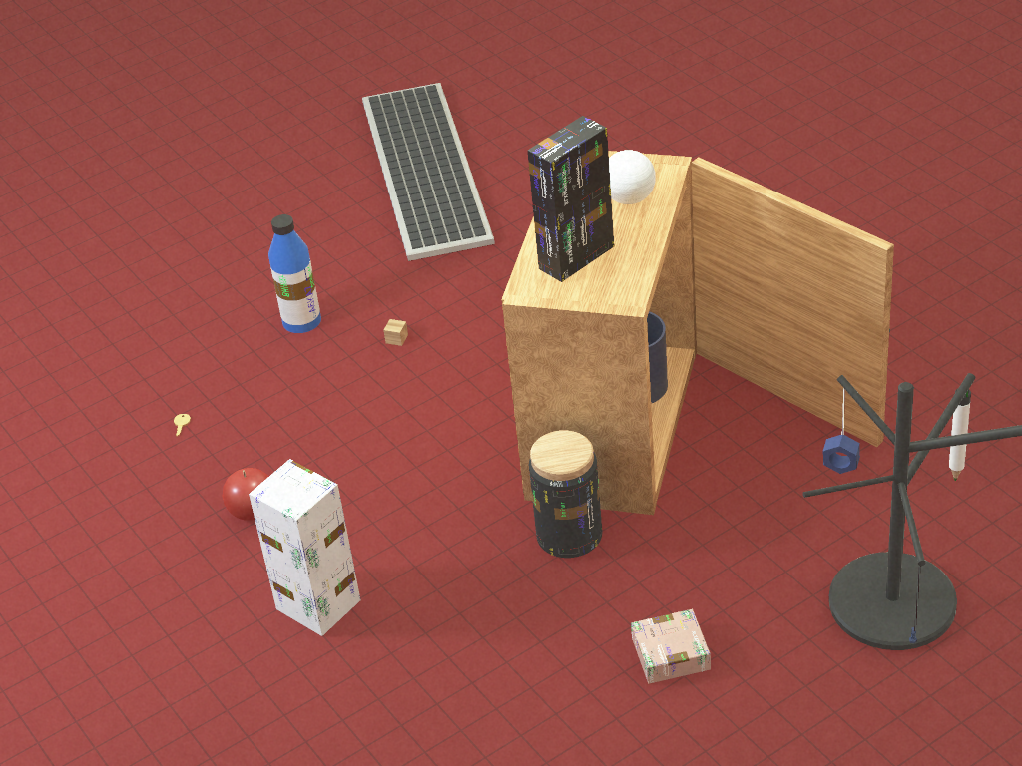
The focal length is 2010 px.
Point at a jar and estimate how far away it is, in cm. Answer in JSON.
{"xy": [565, 494], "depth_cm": 241.1}
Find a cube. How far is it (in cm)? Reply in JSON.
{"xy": [395, 332], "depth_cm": 280.8}
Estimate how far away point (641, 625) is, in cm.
236.3
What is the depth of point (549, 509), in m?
2.44
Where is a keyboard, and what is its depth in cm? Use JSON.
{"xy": [426, 173], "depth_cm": 309.6}
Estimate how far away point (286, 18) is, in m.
3.50
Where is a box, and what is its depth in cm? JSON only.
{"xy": [571, 197], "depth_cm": 231.9}
